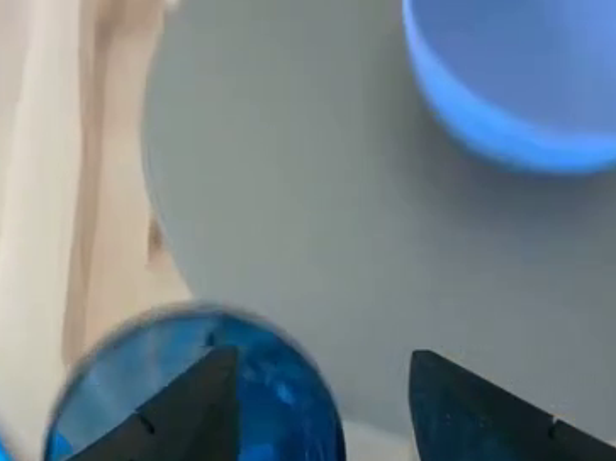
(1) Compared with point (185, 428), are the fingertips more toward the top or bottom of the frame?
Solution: top
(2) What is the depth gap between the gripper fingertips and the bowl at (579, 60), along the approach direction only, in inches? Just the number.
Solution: 8.4
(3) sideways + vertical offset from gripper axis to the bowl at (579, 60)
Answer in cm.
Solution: right by 14.7, up by 6.5
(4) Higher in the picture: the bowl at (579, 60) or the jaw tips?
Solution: the bowl at (579, 60)
